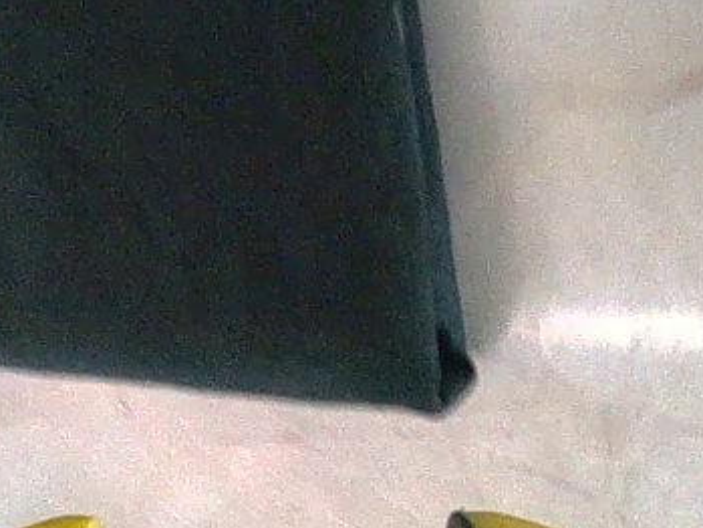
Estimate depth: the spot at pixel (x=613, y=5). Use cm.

It's roughly 11.7 cm from the lens.

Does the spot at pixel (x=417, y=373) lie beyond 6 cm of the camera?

yes

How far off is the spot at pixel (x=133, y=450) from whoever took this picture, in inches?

It's about 8.6 in away.

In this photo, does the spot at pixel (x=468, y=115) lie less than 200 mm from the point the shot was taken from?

yes

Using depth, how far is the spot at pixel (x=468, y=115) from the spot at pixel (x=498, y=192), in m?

The distance is about 0.014 m.

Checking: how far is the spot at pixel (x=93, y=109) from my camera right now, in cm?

15.6 cm, roughly.

